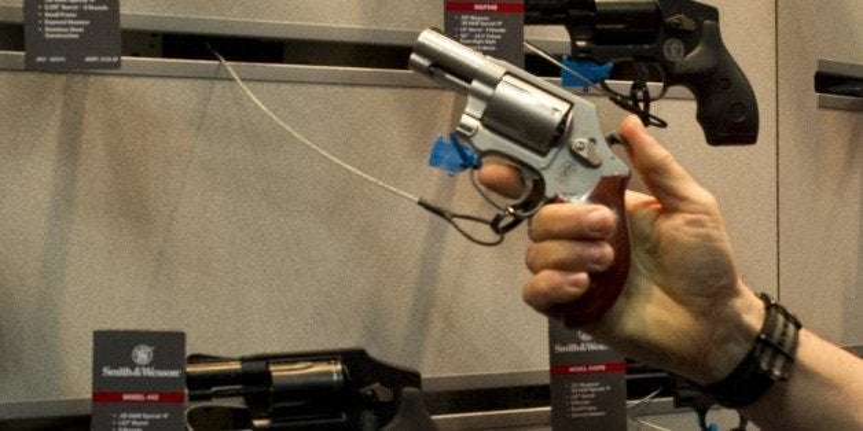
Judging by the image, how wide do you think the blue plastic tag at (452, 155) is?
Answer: 0.02 meters
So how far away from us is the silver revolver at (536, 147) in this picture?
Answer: 0.85 meters
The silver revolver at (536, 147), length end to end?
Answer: 0.15 meters
